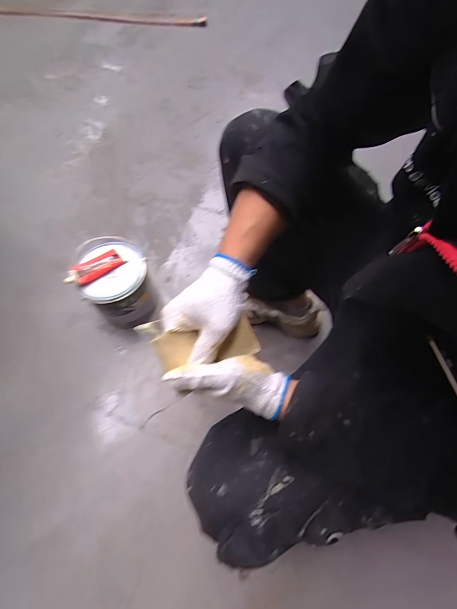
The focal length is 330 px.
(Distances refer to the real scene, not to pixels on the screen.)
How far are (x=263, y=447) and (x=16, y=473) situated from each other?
579mm

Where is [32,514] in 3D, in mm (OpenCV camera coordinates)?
(-397, 424, 659)

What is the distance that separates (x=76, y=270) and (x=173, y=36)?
112.1 cm

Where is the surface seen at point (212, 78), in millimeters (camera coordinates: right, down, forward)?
(-57, -823, 1191)

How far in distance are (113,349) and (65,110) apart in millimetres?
930

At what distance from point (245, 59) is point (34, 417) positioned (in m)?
1.365

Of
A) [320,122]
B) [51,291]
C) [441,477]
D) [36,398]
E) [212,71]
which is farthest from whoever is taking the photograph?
[212,71]

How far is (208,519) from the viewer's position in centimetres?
47.0

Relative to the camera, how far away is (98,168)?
104.1 cm

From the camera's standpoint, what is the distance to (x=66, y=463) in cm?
70.8

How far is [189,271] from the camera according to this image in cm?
89.2

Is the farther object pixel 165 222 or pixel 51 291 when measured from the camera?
pixel 165 222

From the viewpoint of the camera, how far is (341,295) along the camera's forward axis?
0.489 meters

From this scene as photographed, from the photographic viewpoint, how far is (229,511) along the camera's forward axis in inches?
17.40

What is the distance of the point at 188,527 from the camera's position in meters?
0.669

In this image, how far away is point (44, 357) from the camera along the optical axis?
2.642ft

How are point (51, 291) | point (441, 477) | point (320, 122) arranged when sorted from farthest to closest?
point (51, 291) → point (320, 122) → point (441, 477)

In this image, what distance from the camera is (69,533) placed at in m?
0.648

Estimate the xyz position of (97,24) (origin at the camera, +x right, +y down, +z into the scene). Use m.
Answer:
(-0.508, -1.091, 1.271)

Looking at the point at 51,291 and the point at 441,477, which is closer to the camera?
the point at 441,477

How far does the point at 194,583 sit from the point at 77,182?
107.7 cm

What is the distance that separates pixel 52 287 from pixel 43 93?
80.5cm

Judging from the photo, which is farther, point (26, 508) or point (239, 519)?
point (26, 508)
